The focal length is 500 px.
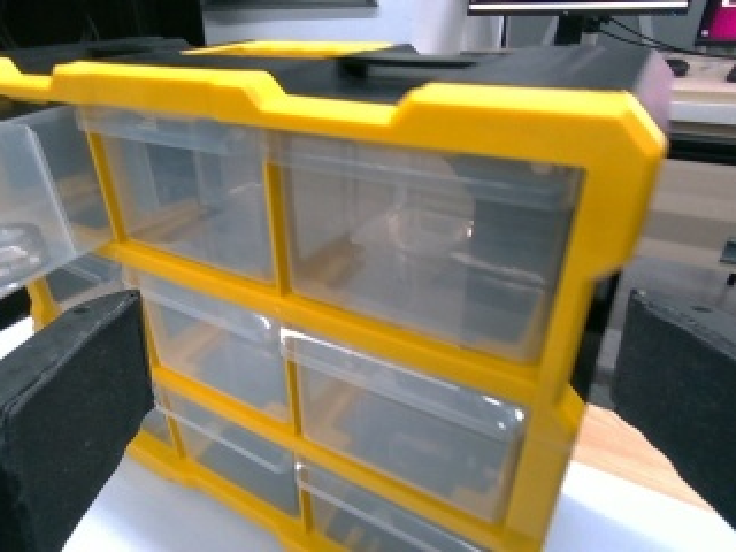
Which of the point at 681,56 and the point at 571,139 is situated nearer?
the point at 571,139

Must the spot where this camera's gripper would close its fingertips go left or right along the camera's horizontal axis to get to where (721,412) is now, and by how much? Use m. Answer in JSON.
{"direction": "right", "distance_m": 0.049}

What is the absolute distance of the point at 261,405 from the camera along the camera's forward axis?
0.972 ft

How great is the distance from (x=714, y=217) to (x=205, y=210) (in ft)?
4.43

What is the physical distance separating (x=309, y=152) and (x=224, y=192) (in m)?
0.06

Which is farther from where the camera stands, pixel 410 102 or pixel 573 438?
pixel 573 438

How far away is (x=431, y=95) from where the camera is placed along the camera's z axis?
0.513ft

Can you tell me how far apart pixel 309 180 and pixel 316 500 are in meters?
0.21

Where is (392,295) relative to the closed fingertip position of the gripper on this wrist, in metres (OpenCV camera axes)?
(0.008, 0.002, 0.098)

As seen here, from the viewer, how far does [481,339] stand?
0.651 ft

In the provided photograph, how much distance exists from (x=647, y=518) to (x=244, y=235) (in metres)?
0.35

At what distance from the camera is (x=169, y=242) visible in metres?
0.27

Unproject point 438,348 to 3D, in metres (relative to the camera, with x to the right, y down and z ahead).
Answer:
(0.028, 0.030, 0.206)

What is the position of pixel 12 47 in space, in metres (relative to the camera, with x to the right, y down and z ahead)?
(-0.874, -0.564, 1.167)

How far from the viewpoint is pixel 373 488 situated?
26.4 cm

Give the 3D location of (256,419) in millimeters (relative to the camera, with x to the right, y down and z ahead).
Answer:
(-67, 86, 296)

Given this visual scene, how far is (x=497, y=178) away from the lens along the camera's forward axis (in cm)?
16.2

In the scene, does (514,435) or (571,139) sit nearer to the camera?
(571,139)

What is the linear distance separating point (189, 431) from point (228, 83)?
269mm

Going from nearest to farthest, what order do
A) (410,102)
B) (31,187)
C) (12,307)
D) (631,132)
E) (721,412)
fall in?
(721,412) < (631,132) < (410,102) < (31,187) < (12,307)

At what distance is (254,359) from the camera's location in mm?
280

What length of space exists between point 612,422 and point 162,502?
15.90 inches

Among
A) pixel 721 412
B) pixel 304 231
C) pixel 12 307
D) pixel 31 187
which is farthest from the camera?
pixel 12 307

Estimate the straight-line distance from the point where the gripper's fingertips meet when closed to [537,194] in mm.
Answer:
74

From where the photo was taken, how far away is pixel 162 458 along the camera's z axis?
0.39m

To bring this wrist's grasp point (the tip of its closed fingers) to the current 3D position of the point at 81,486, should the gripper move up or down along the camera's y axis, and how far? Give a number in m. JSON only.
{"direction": "down", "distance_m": 0.025}

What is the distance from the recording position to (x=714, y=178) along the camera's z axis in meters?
1.20
